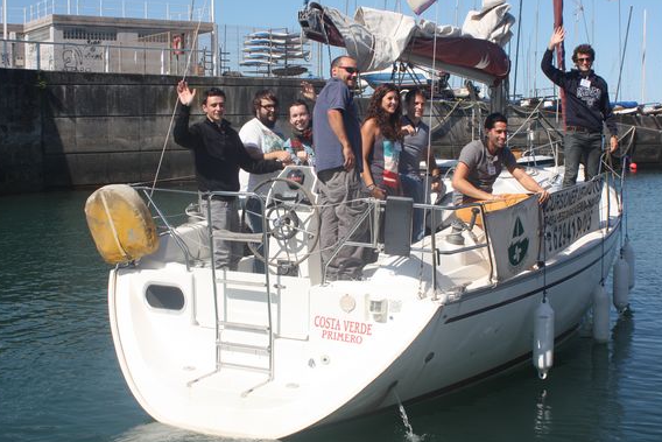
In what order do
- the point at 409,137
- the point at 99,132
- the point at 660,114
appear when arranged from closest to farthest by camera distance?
1. the point at 409,137
2. the point at 99,132
3. the point at 660,114

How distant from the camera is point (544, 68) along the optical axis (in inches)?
377

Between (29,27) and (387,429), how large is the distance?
35.1 m

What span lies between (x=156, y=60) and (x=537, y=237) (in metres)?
23.9

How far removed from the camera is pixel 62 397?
24.4 feet

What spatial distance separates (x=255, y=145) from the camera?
7.80 metres

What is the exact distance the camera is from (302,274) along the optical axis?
7.17 metres

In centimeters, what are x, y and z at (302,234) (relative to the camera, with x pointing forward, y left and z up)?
(740, 24, -12)

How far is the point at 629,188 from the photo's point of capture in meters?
27.2

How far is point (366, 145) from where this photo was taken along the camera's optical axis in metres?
7.10

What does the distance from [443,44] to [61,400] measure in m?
5.72

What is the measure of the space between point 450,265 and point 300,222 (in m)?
1.28

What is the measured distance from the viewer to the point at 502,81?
11.3 meters

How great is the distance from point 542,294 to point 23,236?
38.9 feet

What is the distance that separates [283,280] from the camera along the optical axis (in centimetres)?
647

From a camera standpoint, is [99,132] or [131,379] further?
[99,132]

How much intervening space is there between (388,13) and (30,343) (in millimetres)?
5173

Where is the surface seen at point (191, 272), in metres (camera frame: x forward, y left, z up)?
(6.80, 1.08, -0.40)

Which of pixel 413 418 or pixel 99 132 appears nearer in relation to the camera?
pixel 413 418

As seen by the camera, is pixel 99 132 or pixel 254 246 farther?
pixel 99 132

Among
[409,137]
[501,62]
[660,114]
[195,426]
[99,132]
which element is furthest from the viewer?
[660,114]

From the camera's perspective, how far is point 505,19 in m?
11.2

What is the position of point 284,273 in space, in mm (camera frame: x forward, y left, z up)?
(6556, 346, -394)
